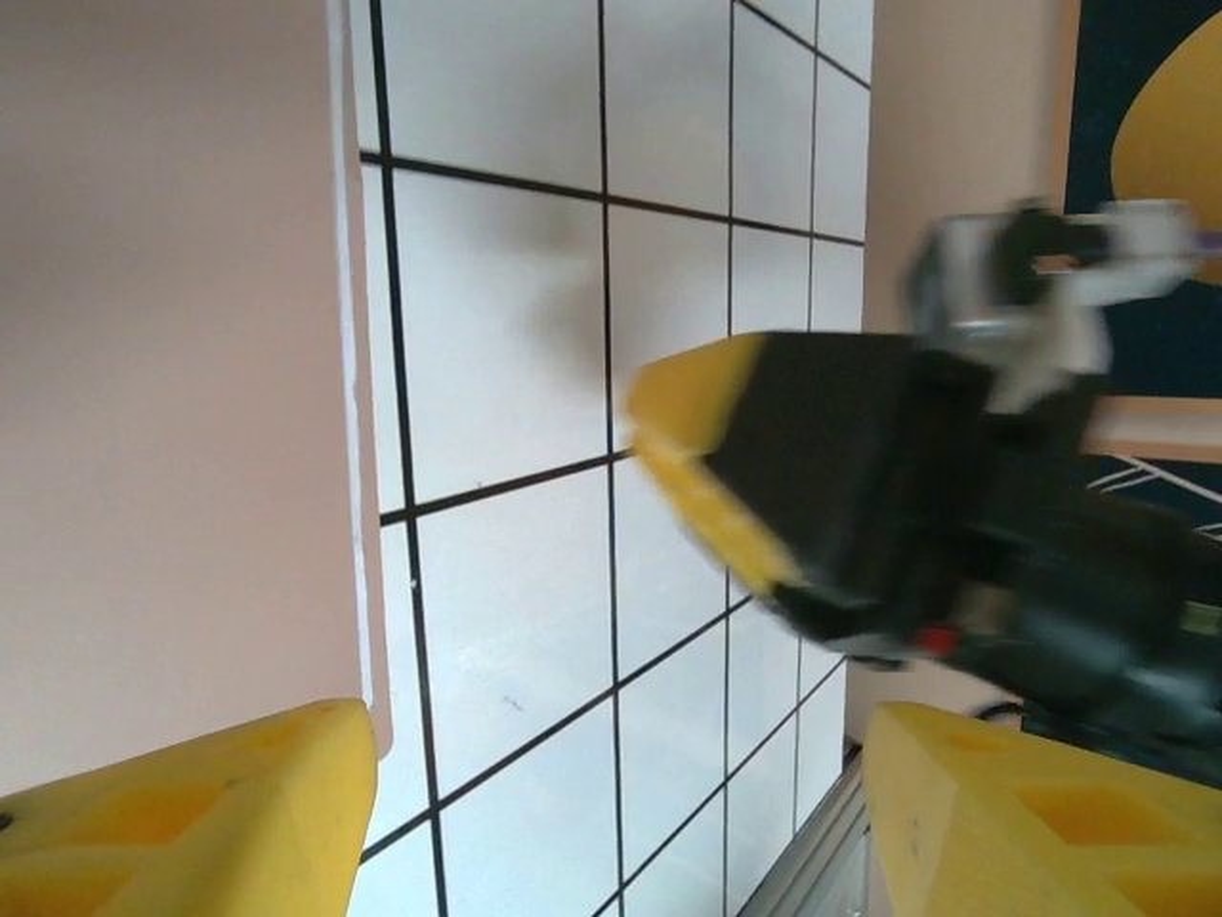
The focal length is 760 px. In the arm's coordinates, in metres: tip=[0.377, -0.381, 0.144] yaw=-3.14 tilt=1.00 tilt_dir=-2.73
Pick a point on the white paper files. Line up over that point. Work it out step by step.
White paper files: at (354, 384)
Going straight down, the gripper lands at: (146, 578)
Gap right in the picture ≈ 0.055 m
Gap up in the picture ≈ 0.042 m
Picture right, in the arm's axes = (cos(yaw), sin(yaw)) = (cos(-3.14), sin(-3.14)) = (-1.000, -0.002)
Picture up, in the arm's axes = (-sin(yaw), cos(yaw)) = (0.002, -1.000)
Move = gap right * picture right + gap up * picture up = 0.055 * (-1.000, -0.002) + 0.042 * (0.002, -1.000) = (-0.055, -0.042) m
New position = tip + move = (0.377, -0.381) + (-0.055, -0.042) = (0.322, -0.423) m
Length of the move = sqrt((-0.055)^2 + (-0.042)^2) = 0.069 m
Lined up before moving (within 0.02 m)? 0.069 >= 0.02, so no
